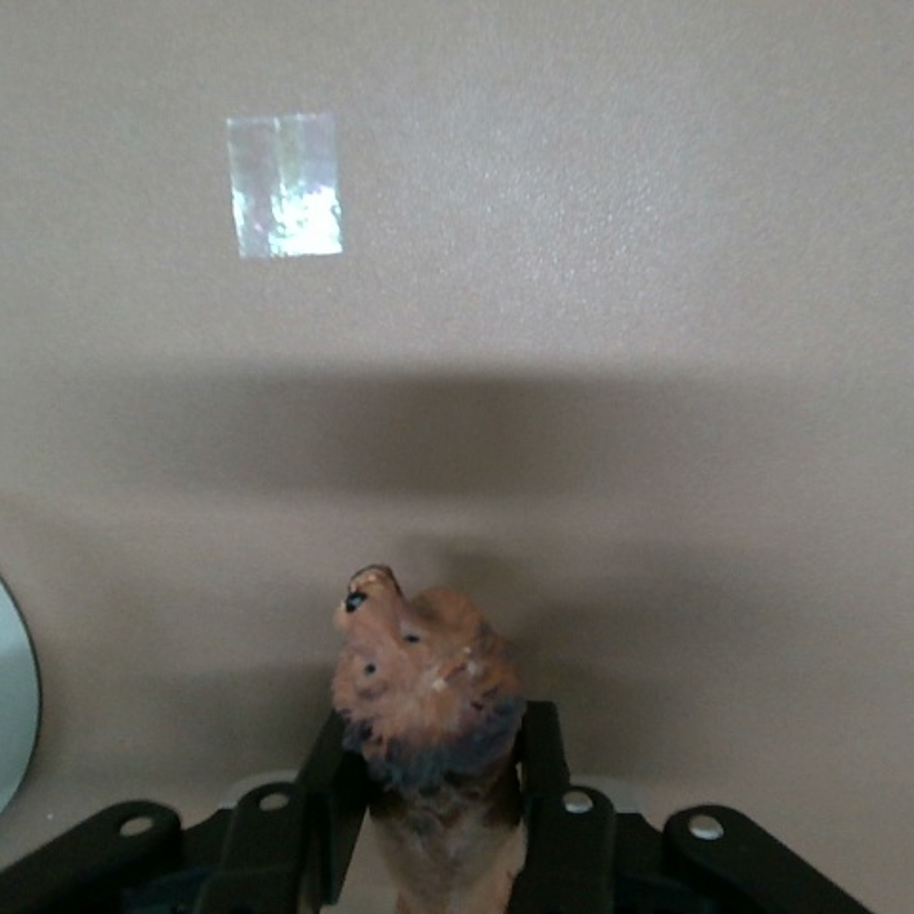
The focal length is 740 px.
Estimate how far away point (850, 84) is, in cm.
15.8
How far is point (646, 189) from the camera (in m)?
0.161
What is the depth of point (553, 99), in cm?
15.8
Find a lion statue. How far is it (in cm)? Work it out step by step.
Location: (423, 715)
Edges: (346, 741), (515, 738)
Apparent size = √((515 - 346)² + (741 - 738)²) = 169 px
Physical size ≈ 3.3 cm
Distance = focal length × physical size / apparent size = 740 × 3.3 / 169 = 14.4 cm
